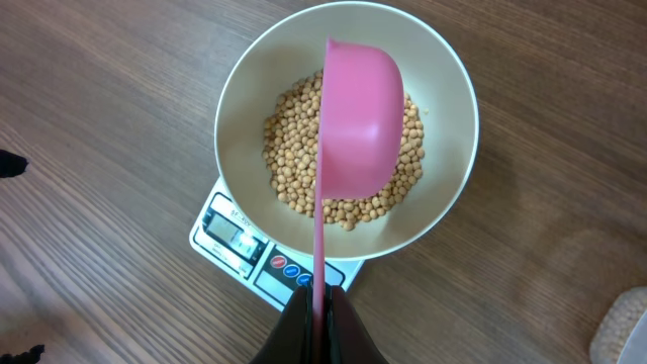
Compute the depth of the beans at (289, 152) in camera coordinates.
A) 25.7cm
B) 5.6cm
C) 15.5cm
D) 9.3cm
A
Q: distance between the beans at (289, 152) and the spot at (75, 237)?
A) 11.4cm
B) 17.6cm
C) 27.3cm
C
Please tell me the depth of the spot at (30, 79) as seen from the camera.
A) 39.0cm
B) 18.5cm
A
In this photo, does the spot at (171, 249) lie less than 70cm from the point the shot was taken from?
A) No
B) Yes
B
